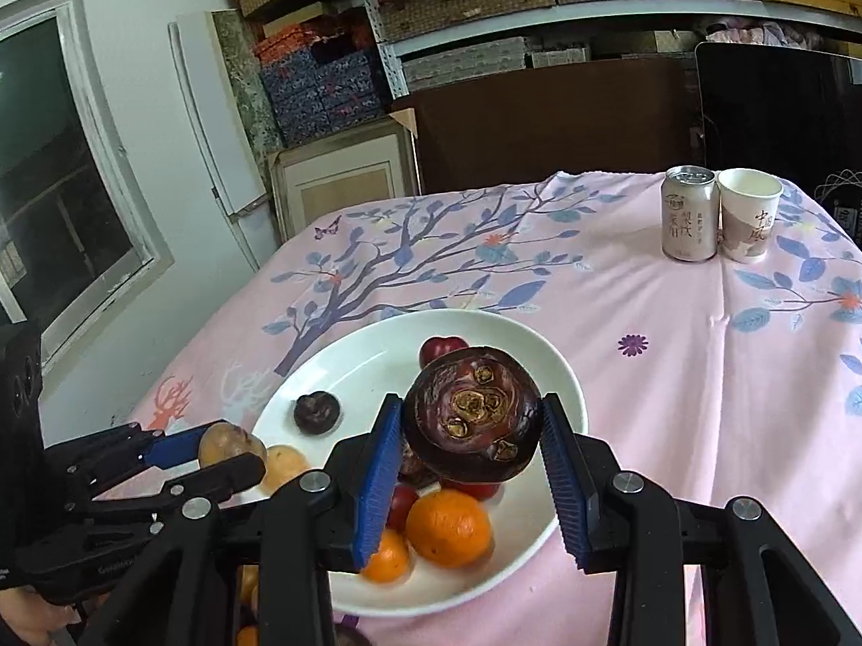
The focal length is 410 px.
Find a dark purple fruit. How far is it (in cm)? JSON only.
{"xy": [472, 407], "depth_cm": 11.0}
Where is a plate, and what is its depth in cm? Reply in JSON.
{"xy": [369, 363], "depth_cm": 35.6}
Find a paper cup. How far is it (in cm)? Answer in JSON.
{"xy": [749, 192], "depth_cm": 34.3}
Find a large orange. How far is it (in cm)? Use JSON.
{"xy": [446, 528], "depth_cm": 18.6}
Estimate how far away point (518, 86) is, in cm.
106.1
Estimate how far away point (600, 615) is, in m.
0.163
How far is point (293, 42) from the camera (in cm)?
123.8
